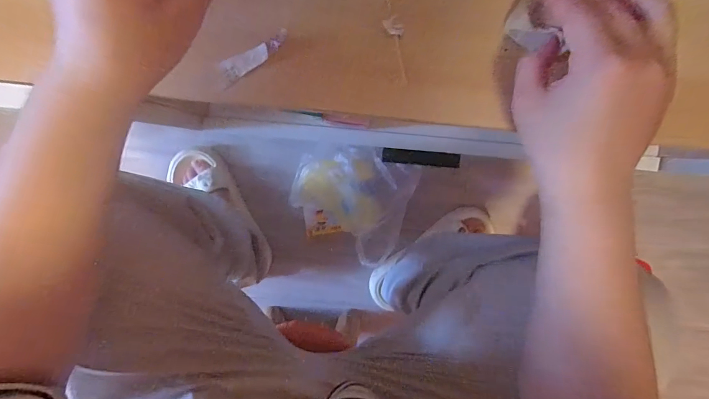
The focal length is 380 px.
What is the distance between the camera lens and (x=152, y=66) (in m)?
0.214

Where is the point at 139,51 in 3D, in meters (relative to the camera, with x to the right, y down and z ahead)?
(-0.115, -0.079, 0.202)

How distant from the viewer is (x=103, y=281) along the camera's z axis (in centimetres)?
30.8

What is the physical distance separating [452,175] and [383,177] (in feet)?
0.525

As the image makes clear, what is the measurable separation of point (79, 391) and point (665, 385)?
142.3 cm

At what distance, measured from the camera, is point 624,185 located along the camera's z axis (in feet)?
0.784

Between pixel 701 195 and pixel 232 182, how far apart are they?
985 mm

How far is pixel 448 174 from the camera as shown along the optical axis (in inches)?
30.01

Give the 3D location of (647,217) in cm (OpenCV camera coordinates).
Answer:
(73.7, 4.6, 95.1)

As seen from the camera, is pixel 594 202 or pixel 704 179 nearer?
pixel 594 202

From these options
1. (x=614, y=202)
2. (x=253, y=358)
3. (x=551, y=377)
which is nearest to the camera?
(x=614, y=202)

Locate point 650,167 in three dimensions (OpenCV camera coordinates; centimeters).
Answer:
(37.5, -4.0, 47.8)

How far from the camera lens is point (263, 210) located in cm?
76.2

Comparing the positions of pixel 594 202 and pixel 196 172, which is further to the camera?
pixel 196 172

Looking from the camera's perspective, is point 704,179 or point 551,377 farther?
point 704,179

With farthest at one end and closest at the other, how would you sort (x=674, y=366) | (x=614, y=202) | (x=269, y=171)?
(x=674, y=366)
(x=269, y=171)
(x=614, y=202)

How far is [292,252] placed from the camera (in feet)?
2.527

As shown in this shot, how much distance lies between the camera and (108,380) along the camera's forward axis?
342 mm

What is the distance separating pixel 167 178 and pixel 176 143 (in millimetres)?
72

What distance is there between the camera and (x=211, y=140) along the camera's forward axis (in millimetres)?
749

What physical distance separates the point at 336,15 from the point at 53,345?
321 millimetres

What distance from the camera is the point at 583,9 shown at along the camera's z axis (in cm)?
22.9

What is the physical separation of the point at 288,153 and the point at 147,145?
252 mm
